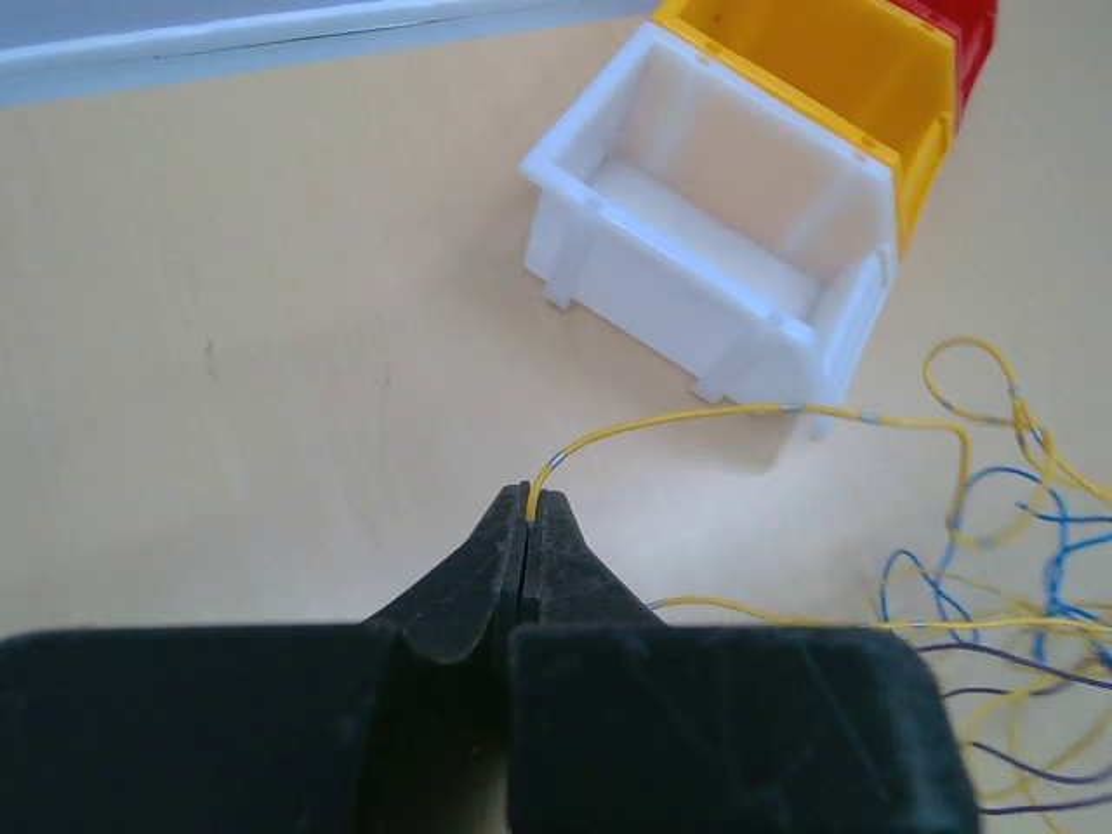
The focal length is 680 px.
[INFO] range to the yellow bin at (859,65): 403 millimetres
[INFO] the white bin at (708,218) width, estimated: 132 millimetres
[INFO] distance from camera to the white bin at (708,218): 392 millimetres
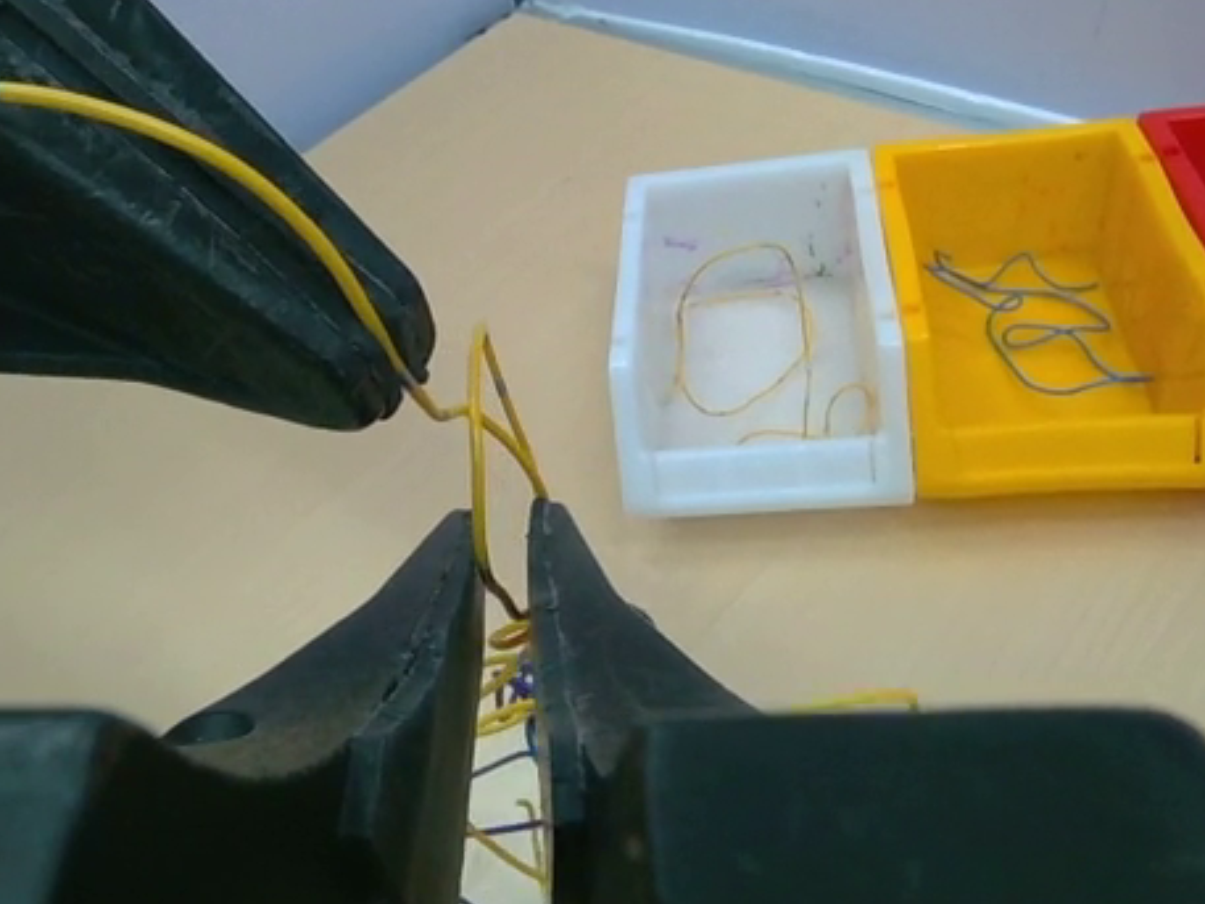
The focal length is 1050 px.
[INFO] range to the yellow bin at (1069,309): 496 millimetres
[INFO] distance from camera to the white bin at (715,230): 536 millimetres
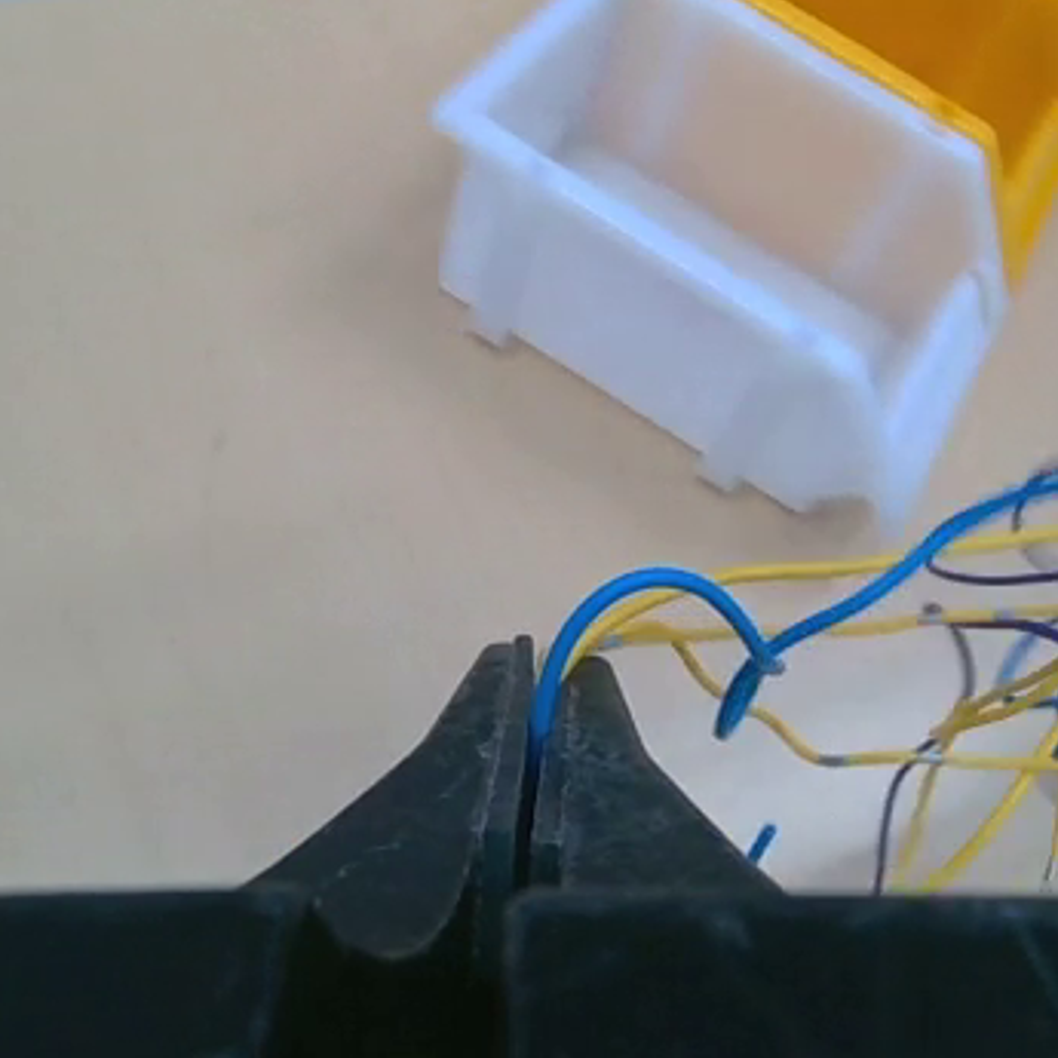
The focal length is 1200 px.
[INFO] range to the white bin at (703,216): 455 millimetres
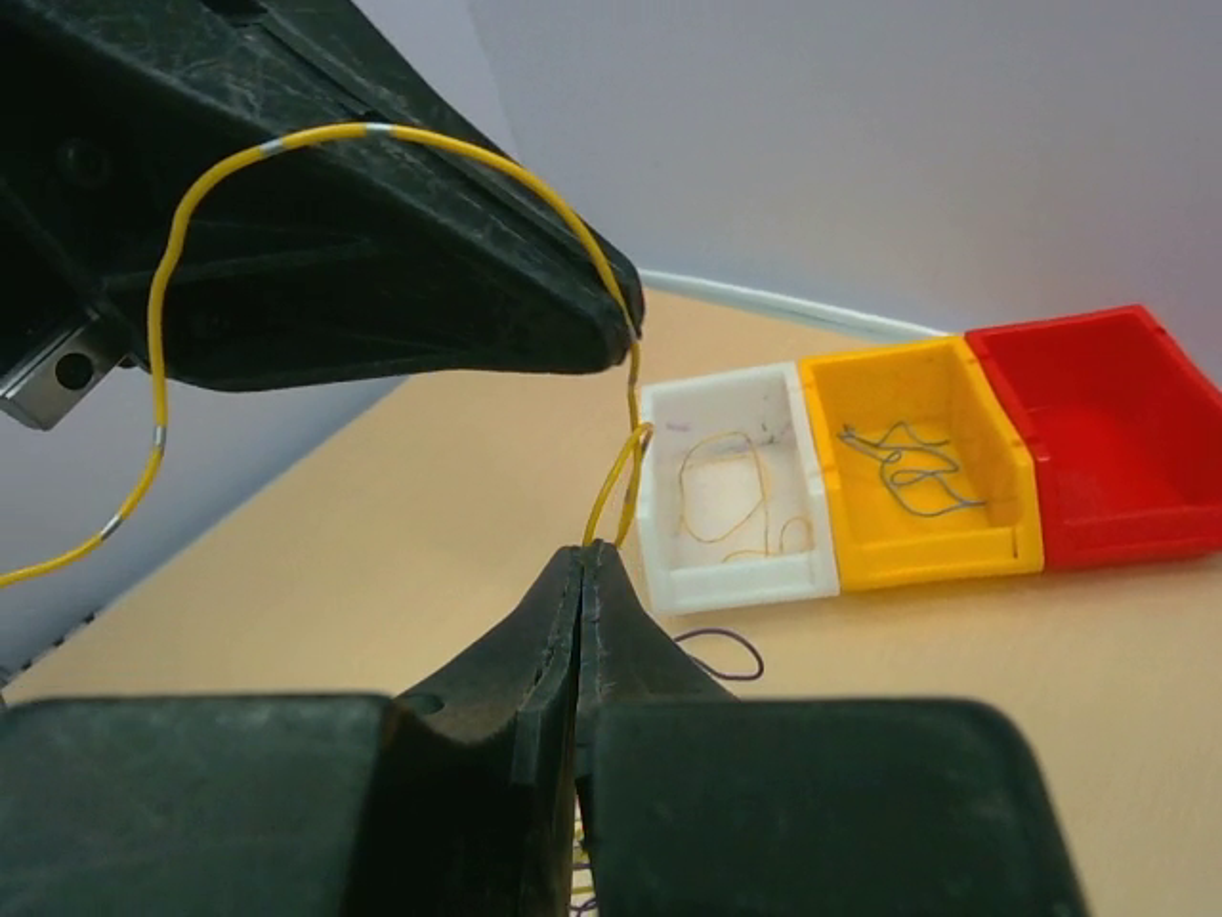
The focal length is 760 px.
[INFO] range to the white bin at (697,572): 486 millimetres
